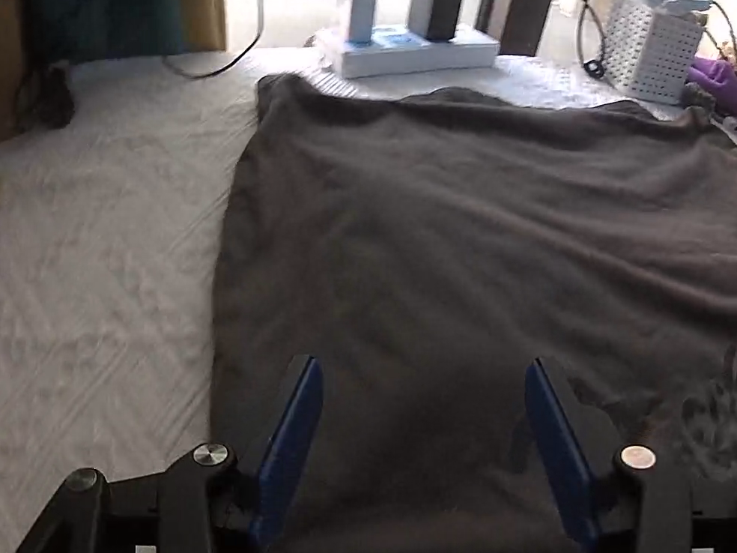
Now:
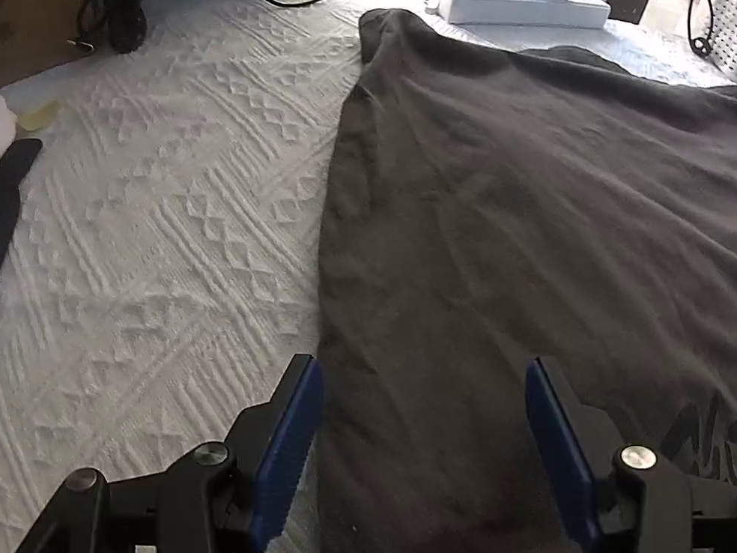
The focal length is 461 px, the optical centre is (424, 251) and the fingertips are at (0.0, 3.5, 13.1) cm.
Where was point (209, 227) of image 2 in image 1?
[127, 277]
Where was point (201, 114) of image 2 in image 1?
[120, 182]
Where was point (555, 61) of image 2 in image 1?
[434, 104]
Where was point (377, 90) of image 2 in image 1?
[264, 150]
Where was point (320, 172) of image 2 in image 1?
[217, 225]
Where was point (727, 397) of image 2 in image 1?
[594, 384]
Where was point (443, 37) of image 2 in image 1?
[325, 96]
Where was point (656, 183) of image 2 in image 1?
[526, 202]
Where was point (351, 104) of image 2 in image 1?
[242, 164]
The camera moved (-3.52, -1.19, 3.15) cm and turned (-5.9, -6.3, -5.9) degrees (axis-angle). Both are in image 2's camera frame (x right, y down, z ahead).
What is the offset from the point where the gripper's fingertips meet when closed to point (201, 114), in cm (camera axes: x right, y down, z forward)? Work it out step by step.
Match in image 1: (120, 182)
Lens distortion: too large to triangulate
Depth ≈ 22.1 cm
Right of the camera ≈ -12.0 cm
Down from the camera ≈ -7.4 cm
Offset = (right, down, depth) - fingertips = (-12.0, -7.4, 22.1) - (0.0, 3.5, 13.1) = (-12.0, -10.9, 9.0) cm
Between the fingers? no
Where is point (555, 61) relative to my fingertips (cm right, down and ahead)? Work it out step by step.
Match in image 1: (434, 104)
Lens distortion: too large to triangulate
Depth ≈ 29.4 cm
Right of the camera ≈ 9.2 cm
Down from the camera ≈ -13.2 cm
Offset = (right, down, depth) - fingertips = (9.2, -13.2, 29.4) - (0.0, 3.5, 13.1) = (9.2, -16.7, 16.3) cm
Between the fingers? no
